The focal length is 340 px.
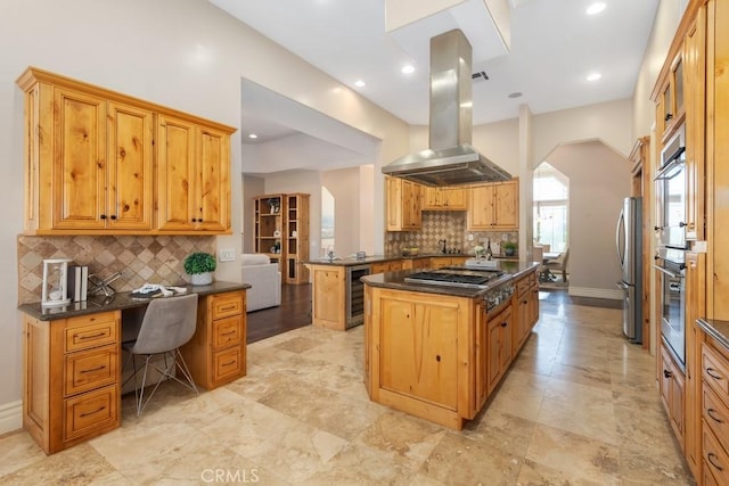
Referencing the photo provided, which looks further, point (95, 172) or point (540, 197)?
point (540, 197)

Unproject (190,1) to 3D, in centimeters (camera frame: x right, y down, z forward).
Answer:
(-156, -217, 306)

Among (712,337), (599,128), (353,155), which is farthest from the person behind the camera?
(353,155)

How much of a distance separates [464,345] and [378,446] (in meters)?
0.81

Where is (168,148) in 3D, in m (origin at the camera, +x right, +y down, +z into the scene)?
(-1.55, -0.74, 2.68)

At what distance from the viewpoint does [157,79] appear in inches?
112

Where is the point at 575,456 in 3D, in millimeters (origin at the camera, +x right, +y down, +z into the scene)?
(1237, 1253, 1988)

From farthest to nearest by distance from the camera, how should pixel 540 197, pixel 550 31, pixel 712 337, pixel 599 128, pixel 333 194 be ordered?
pixel 540 197, pixel 333 194, pixel 599 128, pixel 550 31, pixel 712 337

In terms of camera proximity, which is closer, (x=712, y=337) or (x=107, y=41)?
(x=712, y=337)

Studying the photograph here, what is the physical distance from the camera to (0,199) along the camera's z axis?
84.7 inches

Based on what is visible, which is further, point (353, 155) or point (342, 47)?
point (353, 155)

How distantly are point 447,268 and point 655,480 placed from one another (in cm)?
224

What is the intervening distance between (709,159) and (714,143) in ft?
0.24

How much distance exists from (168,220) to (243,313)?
993mm

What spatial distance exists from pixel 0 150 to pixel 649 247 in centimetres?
580

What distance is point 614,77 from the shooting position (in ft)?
15.2

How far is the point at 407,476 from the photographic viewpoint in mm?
1815

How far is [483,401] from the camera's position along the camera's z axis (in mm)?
2346

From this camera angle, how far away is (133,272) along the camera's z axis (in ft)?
9.05

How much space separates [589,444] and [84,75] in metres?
4.23

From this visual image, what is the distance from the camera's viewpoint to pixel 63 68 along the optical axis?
2.37 metres

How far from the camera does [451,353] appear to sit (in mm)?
2246

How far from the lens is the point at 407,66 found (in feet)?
14.3
